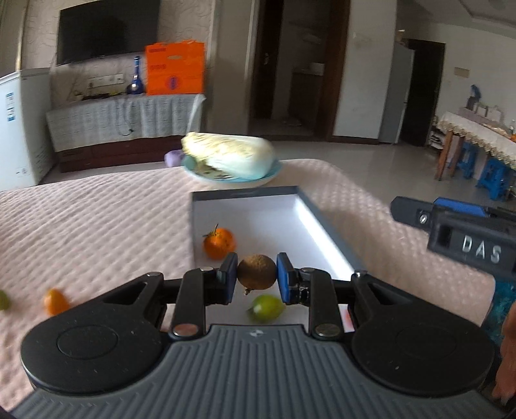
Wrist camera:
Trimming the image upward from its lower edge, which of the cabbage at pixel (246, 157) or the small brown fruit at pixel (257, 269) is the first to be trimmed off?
the small brown fruit
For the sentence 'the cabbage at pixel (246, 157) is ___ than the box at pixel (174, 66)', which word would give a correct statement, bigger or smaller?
smaller
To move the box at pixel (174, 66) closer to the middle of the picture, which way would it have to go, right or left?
right
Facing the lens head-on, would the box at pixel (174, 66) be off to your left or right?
right
